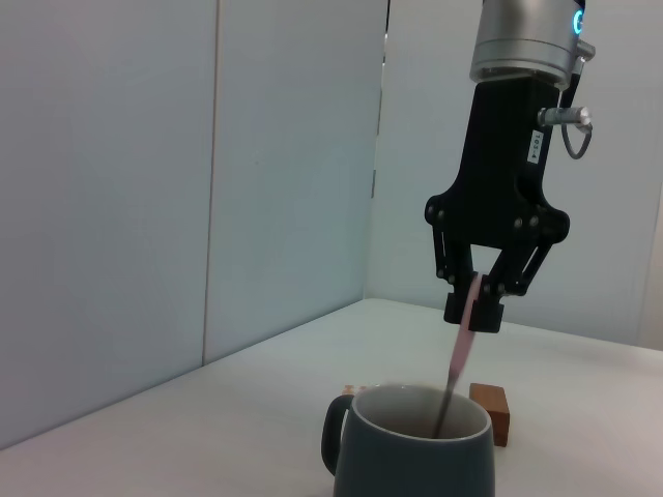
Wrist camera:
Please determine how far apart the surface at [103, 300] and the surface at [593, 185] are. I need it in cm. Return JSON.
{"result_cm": 64.0}
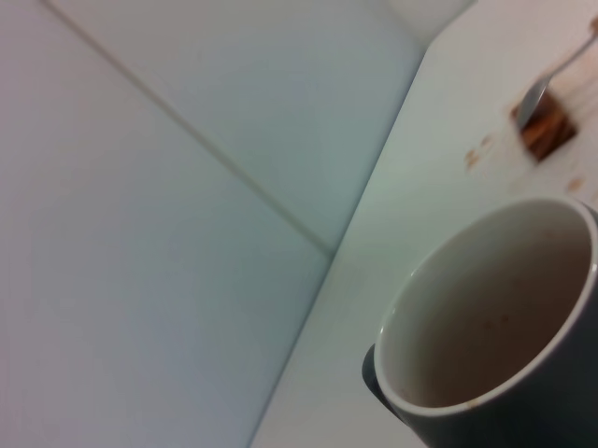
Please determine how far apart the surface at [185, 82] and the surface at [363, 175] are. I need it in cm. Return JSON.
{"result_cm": 20.2}
